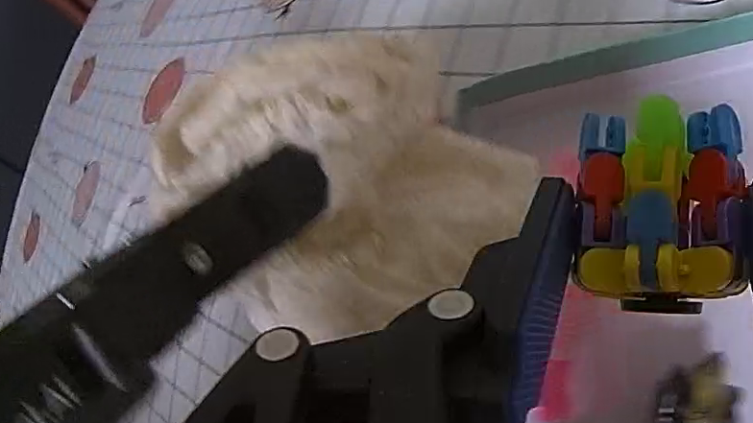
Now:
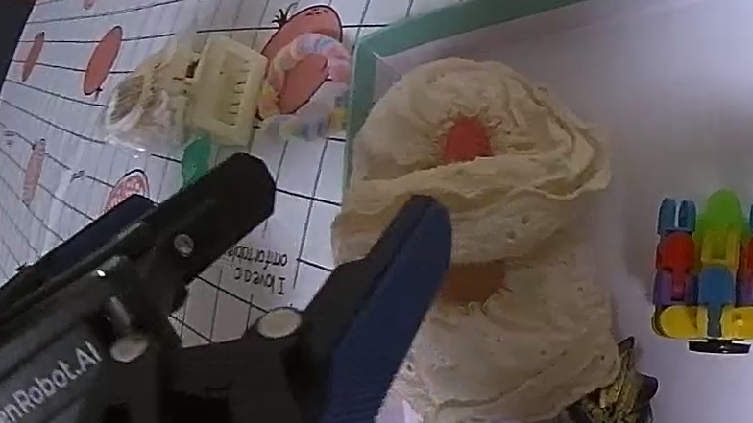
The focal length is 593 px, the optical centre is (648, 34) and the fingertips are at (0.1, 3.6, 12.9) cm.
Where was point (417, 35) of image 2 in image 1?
[513, 86]
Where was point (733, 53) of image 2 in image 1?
out of view
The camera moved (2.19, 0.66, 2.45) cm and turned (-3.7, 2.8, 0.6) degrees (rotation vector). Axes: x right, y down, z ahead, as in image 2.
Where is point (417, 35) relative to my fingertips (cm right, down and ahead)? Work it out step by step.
Same point in image 1: (513, 86)
Lens distortion: too large to triangulate
Estimated depth: about 22.1 cm
Right of the camera: about -9.1 cm
Down from the camera: about 0.0 cm
From the fingertips = (right, down, depth) - fingertips = (-9.1, 0.0, 22.1) - (0.1, 3.6, 12.9) = (-9.2, -3.6, 9.2) cm
Between the fingers? no
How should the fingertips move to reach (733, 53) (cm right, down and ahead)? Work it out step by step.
Same point in image 1: out of view, so can't triangulate
Estimated depth: about 20.4 cm
Right of the camera = (x - centre x) * depth / focal length = (733 - 648) * 20.4 / 593 = 2.9 cm
Down from the camera = (y - centre y) * depth / focal length = (53 - 34) * 20.4 / 593 = 0.7 cm
From the fingertips = (right, down, depth) - fingertips = (2.9, 0.7, 20.4) - (0.1, 3.6, 12.9) = (2.8, -2.9, 7.5) cm
Between the fingers? no
